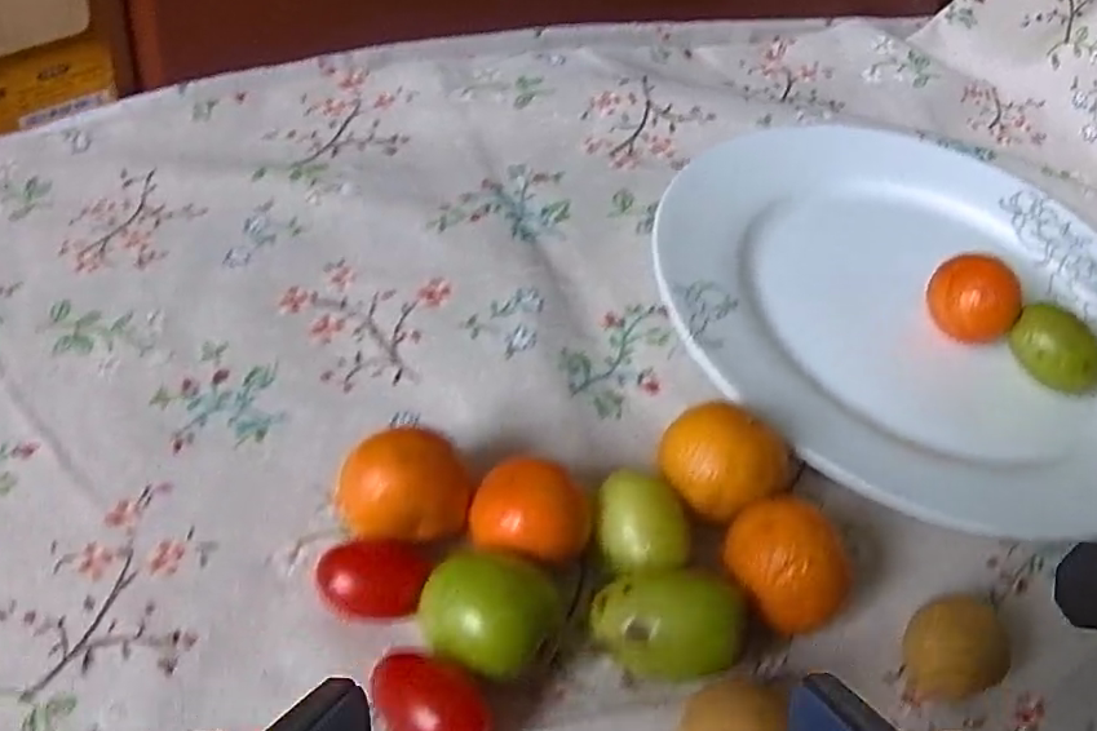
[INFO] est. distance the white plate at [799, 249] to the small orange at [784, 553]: 15.0 cm
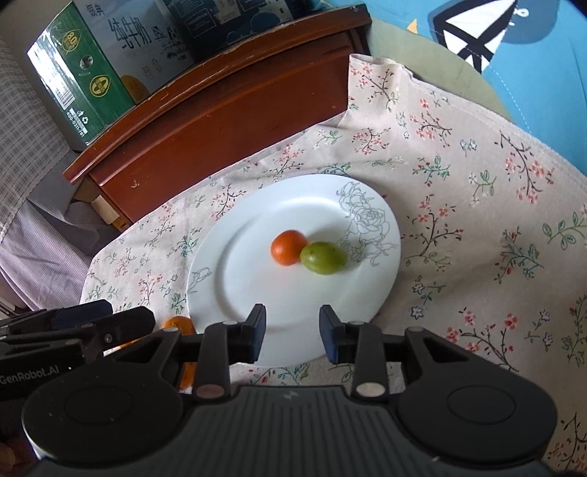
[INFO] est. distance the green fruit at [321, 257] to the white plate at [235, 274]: 9.6 cm
